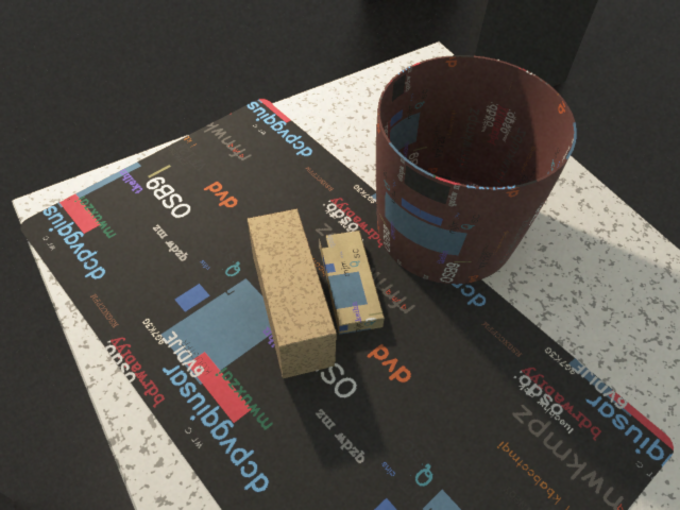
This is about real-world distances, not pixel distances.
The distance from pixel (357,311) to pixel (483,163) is 10 inches.
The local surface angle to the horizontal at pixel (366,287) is 0°.
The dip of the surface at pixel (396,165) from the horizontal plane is 88°.
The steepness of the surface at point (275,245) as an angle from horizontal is 0°.
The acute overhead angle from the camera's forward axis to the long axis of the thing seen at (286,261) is 18°.
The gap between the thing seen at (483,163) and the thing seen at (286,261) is 3 inches.
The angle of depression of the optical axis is 54°.
